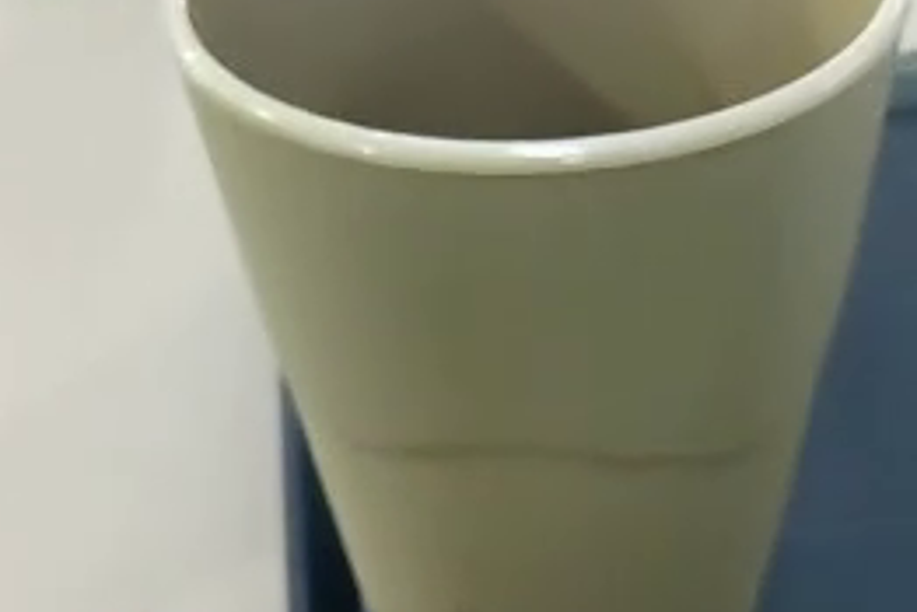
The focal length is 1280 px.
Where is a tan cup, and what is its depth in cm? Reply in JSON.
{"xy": [547, 295], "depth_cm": 12.3}
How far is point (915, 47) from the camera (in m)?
0.413
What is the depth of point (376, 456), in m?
0.151
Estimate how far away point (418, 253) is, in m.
0.122
